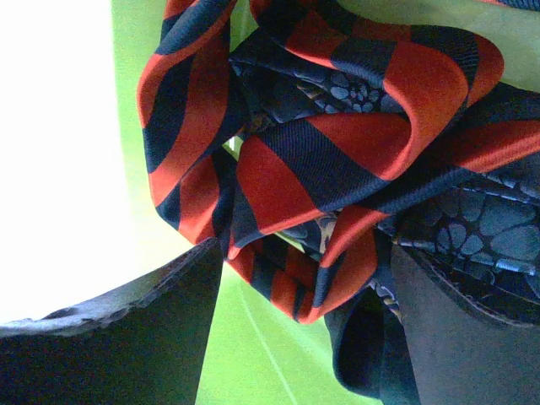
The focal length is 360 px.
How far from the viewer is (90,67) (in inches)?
8.07

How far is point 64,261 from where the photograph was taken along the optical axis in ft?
0.939

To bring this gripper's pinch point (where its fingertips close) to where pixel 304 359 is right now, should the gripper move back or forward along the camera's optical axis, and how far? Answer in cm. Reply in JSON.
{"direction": "forward", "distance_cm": 8.8}

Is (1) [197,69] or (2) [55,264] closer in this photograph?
(1) [197,69]

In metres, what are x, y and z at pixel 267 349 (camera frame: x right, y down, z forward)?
(-0.001, 0.099, 0.246)

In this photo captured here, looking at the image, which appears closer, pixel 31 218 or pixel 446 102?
pixel 446 102

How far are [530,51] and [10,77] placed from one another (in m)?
0.226

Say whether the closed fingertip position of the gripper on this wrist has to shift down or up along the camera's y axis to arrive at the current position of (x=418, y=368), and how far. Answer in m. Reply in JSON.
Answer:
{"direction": "down", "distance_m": 0.035}

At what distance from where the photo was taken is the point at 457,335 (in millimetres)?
80

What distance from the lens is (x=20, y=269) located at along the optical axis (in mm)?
268

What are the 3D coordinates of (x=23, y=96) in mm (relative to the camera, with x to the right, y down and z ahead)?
(-125, -54, 197)

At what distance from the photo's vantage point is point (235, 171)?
17.8 centimetres

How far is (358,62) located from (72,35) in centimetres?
15.6

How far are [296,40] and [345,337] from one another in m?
0.131

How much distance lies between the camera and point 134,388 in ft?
0.262

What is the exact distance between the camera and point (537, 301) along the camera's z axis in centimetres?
9.9

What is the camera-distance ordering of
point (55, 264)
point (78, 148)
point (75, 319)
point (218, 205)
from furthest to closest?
1. point (55, 264)
2. point (78, 148)
3. point (218, 205)
4. point (75, 319)

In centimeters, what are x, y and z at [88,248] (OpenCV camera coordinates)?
(-13.8, 3.5, 29.2)

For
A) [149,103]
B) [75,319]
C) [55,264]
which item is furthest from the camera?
[55,264]

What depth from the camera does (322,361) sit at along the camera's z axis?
231 mm

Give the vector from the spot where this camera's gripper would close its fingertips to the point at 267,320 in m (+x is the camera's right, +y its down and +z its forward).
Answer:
(-0.016, 0.064, 0.107)

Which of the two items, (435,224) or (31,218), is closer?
(435,224)

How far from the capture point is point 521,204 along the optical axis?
98 mm

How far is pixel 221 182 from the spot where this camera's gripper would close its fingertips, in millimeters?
57

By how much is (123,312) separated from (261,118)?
0.378ft

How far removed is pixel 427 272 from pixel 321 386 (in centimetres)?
15.5
